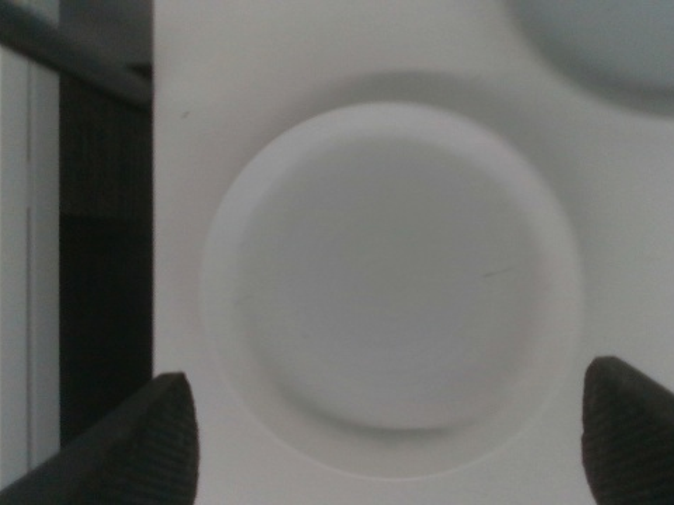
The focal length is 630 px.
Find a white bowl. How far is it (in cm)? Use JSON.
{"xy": [395, 267], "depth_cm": 33.2}
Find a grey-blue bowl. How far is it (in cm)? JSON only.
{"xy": [667, 51], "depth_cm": 32.3}
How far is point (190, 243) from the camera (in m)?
0.344
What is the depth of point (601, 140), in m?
0.325
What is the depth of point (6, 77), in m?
0.350
